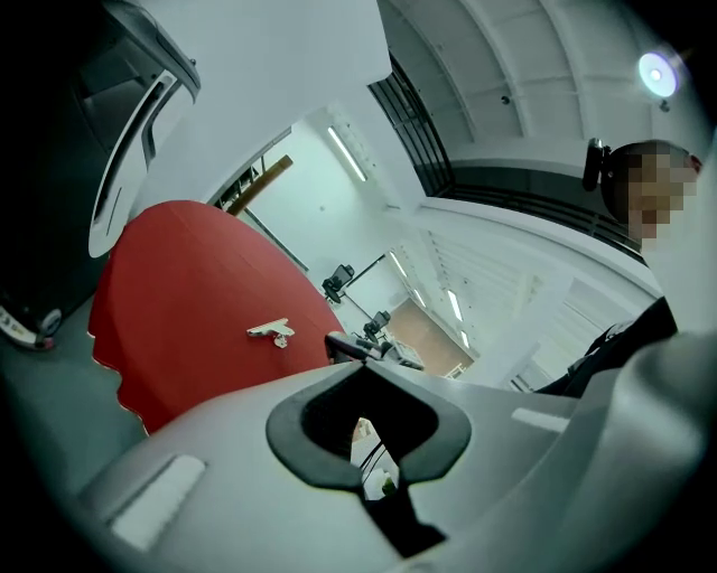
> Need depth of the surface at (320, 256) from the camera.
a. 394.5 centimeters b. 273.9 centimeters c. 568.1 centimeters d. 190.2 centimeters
a. 394.5 centimeters
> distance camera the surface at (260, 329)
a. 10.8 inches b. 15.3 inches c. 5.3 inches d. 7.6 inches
b. 15.3 inches
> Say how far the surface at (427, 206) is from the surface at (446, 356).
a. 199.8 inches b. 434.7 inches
a. 199.8 inches
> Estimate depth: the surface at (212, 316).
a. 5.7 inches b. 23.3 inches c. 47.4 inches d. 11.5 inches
d. 11.5 inches
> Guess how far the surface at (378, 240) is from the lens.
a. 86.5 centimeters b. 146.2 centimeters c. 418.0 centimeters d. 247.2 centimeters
c. 418.0 centimeters
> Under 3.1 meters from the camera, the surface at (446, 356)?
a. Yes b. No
b. No
